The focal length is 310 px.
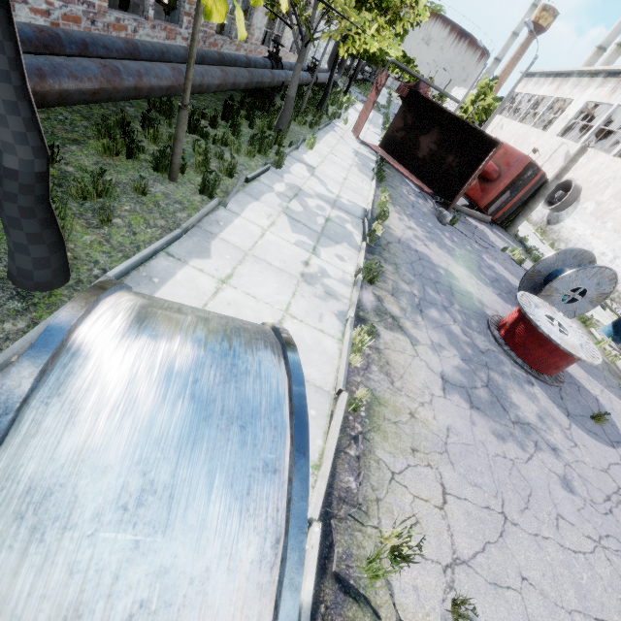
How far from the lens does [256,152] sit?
8383 millimetres

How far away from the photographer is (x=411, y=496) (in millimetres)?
3482

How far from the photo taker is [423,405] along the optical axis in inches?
181

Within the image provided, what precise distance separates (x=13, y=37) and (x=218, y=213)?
3.71 m

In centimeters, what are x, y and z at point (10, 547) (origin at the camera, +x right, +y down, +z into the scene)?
(-68, 53, 70)

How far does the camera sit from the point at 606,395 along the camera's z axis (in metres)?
7.66

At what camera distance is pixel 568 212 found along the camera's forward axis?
64.9 feet

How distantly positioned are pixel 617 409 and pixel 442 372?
18.1ft

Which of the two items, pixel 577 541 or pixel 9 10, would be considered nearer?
pixel 9 10

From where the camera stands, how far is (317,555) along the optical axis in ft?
8.48

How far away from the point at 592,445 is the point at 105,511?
311 inches

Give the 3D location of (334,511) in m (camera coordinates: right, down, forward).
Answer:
(0.23, 1.95, 3.01)

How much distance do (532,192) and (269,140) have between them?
45.8 feet

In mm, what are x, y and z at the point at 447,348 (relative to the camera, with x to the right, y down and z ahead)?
(2643, 738, 5977)

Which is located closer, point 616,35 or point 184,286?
point 184,286

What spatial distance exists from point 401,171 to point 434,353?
41.3 feet

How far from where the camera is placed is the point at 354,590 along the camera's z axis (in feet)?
8.66

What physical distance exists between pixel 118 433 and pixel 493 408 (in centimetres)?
586

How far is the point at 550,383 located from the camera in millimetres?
6688

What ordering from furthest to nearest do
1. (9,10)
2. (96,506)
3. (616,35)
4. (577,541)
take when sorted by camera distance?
(616,35) > (577,541) > (9,10) > (96,506)

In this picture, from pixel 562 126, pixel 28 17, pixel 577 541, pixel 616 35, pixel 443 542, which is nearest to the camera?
pixel 443 542

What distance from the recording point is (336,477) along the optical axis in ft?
10.7

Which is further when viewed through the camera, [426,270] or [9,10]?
[426,270]
